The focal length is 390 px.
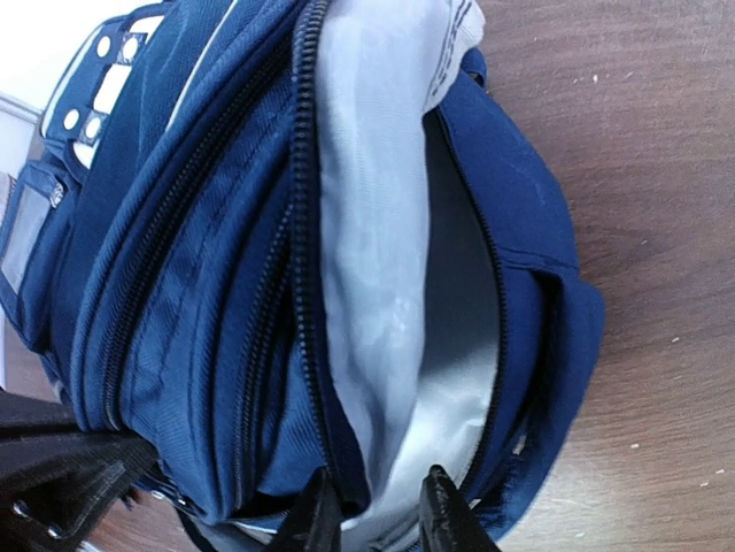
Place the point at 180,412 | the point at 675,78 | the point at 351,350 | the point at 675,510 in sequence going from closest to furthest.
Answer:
the point at 351,350 → the point at 180,412 → the point at 675,510 → the point at 675,78

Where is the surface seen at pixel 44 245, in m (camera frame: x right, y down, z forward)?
(-0.224, -0.019, 0.199)

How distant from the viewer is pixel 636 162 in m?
0.18

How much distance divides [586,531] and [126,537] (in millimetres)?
413

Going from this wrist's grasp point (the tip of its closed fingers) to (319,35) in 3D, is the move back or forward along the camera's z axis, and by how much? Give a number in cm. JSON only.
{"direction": "back", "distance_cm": 2.5}

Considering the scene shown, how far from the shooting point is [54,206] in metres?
0.20

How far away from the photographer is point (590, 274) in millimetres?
185

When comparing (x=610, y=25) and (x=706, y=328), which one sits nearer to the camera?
(x=706, y=328)

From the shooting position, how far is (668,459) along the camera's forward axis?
15.1 centimetres

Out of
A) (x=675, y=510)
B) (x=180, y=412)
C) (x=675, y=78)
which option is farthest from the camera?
(x=675, y=78)

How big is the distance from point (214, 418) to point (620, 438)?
0.19 meters

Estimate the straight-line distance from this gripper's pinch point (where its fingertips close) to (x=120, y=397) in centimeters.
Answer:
8.8

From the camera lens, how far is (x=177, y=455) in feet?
0.36

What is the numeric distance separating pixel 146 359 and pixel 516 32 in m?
0.28

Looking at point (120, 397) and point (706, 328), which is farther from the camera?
point (706, 328)

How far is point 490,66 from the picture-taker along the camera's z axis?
0.22m

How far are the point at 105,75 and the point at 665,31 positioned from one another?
0.39 meters

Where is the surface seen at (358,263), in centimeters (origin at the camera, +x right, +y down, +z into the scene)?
(-0.3, -0.2, 7.6)

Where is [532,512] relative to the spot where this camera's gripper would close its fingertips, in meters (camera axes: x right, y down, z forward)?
(0.085, 0.076, 0.082)

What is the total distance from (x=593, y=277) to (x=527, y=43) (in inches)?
6.26

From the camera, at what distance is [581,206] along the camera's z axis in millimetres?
191

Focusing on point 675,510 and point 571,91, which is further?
point 571,91

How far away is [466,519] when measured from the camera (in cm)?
6.4

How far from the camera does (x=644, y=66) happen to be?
0.18 m

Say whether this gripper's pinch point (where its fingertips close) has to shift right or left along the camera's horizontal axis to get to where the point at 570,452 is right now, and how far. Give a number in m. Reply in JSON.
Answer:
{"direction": "right", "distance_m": 0.103}

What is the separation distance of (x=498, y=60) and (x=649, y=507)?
286 mm

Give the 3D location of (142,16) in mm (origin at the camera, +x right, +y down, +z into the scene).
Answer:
(-158, -176, 194)
